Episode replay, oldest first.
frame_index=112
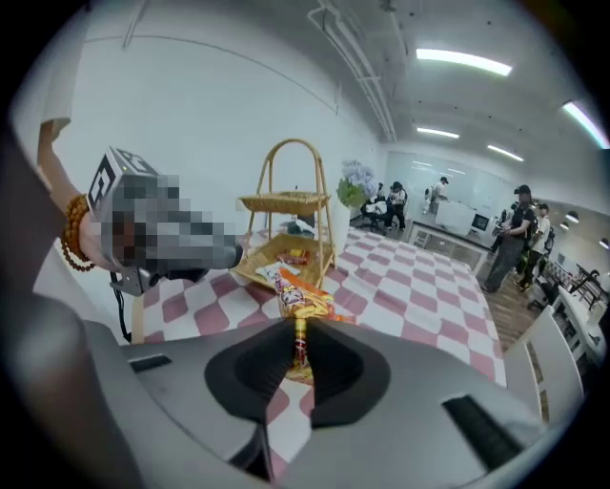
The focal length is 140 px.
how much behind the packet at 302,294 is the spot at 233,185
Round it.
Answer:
37 in
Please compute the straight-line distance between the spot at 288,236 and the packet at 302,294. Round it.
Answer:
15 in
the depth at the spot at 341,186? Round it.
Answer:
17 in
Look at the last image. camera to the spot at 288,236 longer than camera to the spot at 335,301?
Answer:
Yes
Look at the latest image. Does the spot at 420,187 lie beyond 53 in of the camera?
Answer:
Yes
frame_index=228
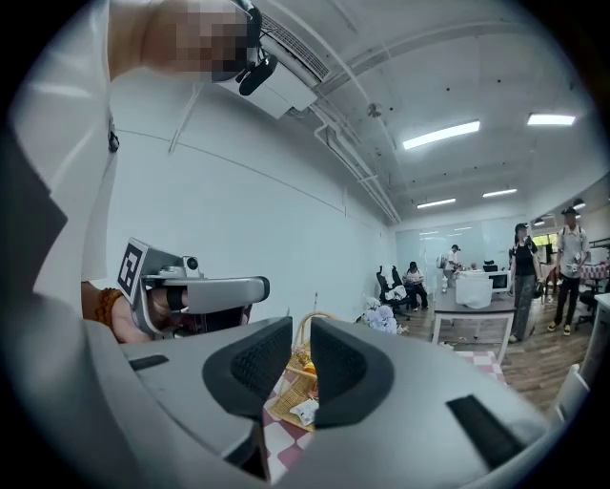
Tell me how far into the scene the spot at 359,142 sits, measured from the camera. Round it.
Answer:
81 in
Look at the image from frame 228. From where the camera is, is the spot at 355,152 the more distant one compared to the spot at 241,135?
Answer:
Yes
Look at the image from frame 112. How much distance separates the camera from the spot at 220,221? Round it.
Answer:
42 in
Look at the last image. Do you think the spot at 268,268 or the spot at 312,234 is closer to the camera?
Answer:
The spot at 268,268
